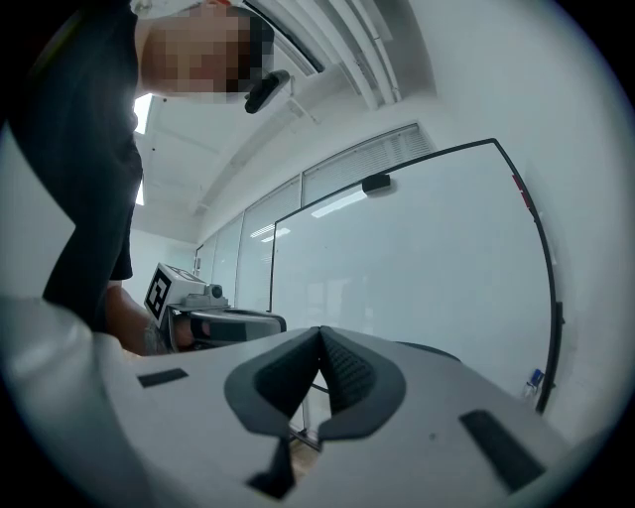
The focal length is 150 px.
Q: What is the direct line distance between the spot at [426, 231] and the spot at [323, 138] in inches? Leave out the unit.
A: 57.4
Q: Let me know the depth of the spot at [309, 151]. I need it in inches. Leave out the unit.
A: 55.6
Q: dist the spot at [269, 184] to the spot at [441, 258] in inches? Leave out the unit.
A: 75.3
Q: Depth estimate for the spot at [269, 184], please. I need it in inches. Leave out the unit.
A: 68.9
Q: The spot at [338, 222] or the spot at [426, 231]: which one is nearer the camera?
A: spot at [426, 231]
Q: Which is the far one, the spot at [323, 138] or the spot at [385, 151]?
A: spot at [323, 138]
Q: what is distance of the spot at [441, 258] to the camera
I need it in inches. Leave out the unit.
A: 14.9
